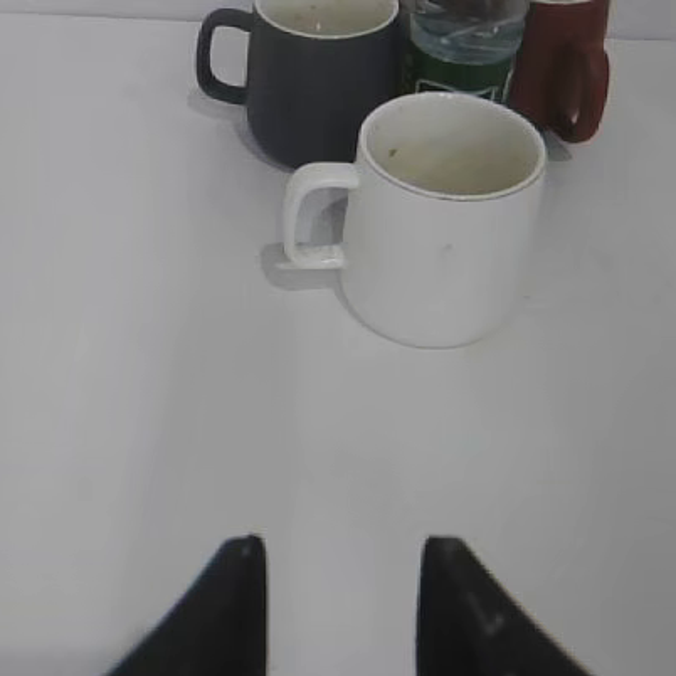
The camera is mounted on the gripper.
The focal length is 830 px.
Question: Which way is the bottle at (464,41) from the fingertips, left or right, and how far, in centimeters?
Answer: Something like 6.7 cm right.

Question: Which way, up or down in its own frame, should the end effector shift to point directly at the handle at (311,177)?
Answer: You'd move up.

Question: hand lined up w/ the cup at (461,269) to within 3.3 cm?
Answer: No

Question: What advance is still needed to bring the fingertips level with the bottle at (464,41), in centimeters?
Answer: It's 35.1 cm.

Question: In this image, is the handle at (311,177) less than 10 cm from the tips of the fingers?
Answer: No

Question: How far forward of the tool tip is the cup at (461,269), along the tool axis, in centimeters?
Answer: Still 25.3 cm.

